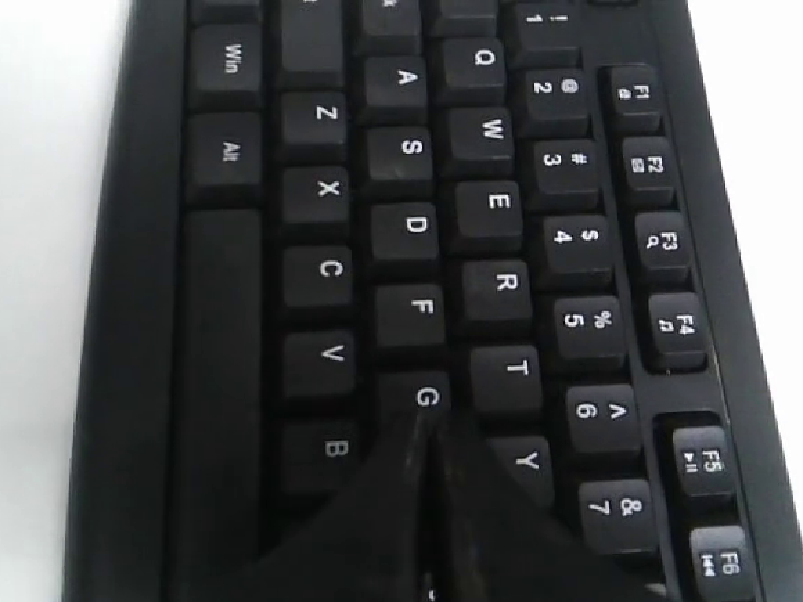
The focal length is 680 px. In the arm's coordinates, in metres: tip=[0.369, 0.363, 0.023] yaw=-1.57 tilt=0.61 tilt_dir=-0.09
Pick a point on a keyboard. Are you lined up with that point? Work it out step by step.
Keyboard: pixel (381, 208)
Where the gripper would land if it went straight down: (423, 494)
Offset right in the picture ≈ -0.010 m
Offset up in the picture ≈ 0.060 m
Picture right, in the arm's axes = (cos(yaw), sin(yaw)) = (cos(-1.57), sin(-1.57)) = (0.001, -1.000)
Picture up, in the arm's axes = (-sin(yaw), cos(yaw)) = (1.000, 0.001)
Move = offset right · picture right + offset up · picture up = -0.010 · (0.001, -1.000) + 0.060 · (1.000, 0.001) = (0.060, 0.010) m
Target = tip + move = (0.369, 0.363) + (0.060, 0.010) = (0.429, 0.373) m
Distance to move = √(0.060² + 0.010²) = 0.061 m
Lined up (within 0.02 m)? 0.061 ≥ 0.02, so no
